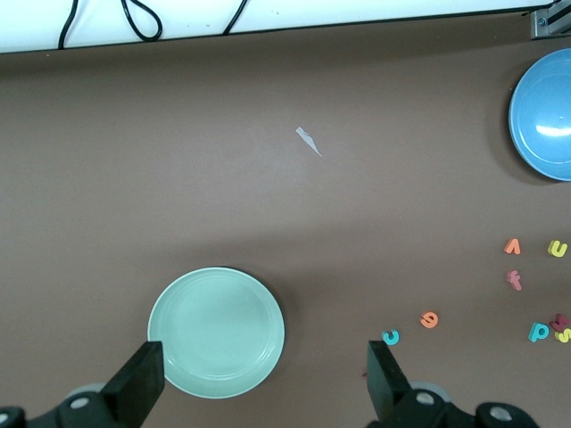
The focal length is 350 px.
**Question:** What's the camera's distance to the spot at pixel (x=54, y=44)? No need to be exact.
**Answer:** The camera is 48 cm from the spot at pixel (x=54, y=44).

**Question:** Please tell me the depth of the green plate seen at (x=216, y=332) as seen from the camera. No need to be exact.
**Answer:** The depth is 52 cm.

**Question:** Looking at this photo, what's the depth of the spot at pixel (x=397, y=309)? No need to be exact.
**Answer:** Roughly 54 cm from the viewpoint.

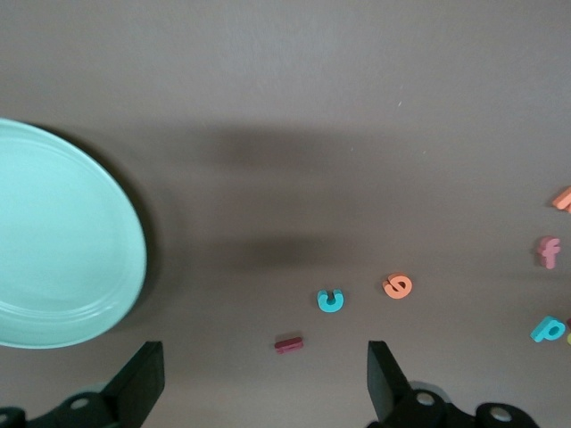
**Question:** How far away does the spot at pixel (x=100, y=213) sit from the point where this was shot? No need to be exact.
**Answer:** I'd estimate 29 cm.

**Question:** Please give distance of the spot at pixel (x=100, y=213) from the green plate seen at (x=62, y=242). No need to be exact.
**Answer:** It comes to 5 cm.

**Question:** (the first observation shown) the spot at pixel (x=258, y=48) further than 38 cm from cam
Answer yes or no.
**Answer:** Yes

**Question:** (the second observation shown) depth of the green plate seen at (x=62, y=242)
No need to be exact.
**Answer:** Estimated at 29 cm.

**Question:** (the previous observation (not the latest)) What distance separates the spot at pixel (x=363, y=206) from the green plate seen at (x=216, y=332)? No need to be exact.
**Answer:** 29 cm or so.

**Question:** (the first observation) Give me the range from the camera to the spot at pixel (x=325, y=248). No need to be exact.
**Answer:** I'd estimate 53 cm.

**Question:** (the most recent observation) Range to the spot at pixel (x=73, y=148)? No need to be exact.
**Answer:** That's 25 cm.

